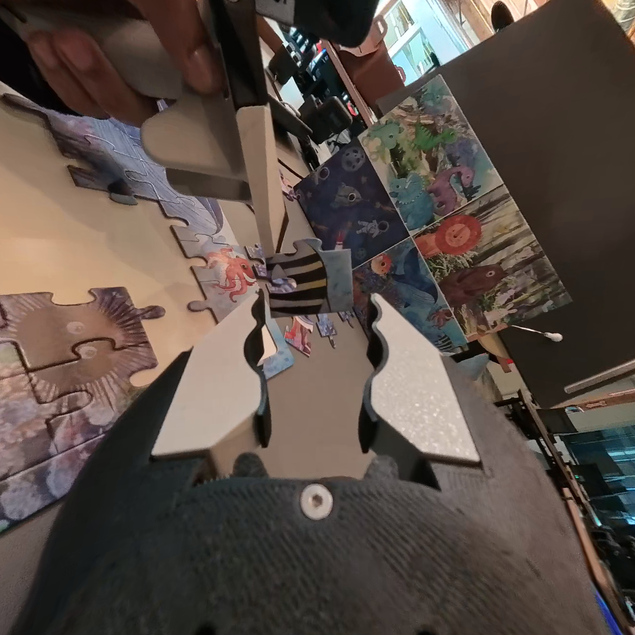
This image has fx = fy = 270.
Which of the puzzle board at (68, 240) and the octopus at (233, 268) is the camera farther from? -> octopus
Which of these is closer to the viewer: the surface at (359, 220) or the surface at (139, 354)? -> surface at (139, 354)
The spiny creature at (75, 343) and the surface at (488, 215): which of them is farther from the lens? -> surface at (488, 215)
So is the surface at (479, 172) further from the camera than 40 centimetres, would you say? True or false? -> False.
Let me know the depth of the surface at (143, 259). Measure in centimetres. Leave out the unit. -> 16.5
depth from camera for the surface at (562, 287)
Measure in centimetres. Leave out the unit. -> 29.0
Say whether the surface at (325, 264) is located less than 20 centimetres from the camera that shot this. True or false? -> True.
